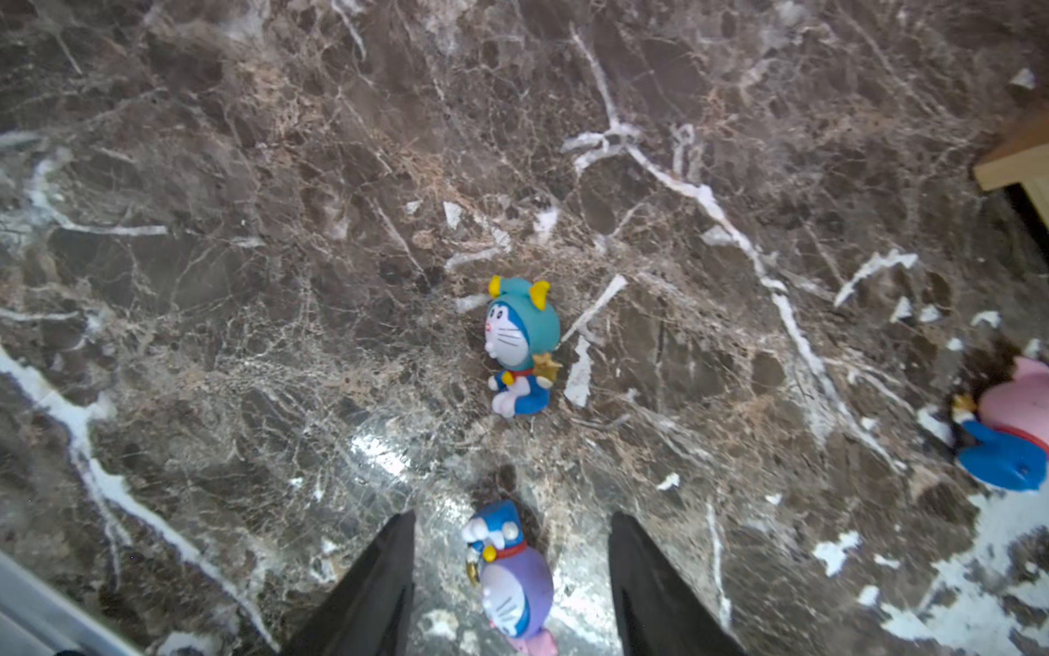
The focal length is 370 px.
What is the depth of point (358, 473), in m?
0.15
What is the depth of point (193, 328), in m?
0.15
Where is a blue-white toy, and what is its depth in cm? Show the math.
Location: (522, 324)
Opposite edges: (485, 346), (555, 346)
Span in the image = 555 - 485 = 70 px
Actual span ≈ 2.6 cm
Distance = focal length * actual span / span in the image = 370 * 2.6 / 70 = 13.7 cm
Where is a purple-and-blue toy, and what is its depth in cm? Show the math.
Location: (508, 568)
Opposite edges: (481, 599), (549, 568)
Span in the image = sqrt((549 - 481)^2 + (599 - 568)^2) = 75 px
Actual span ≈ 2.7 cm
Distance = focal length * actual span / span in the image = 370 * 2.7 / 75 = 13.3 cm
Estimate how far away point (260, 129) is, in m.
0.15
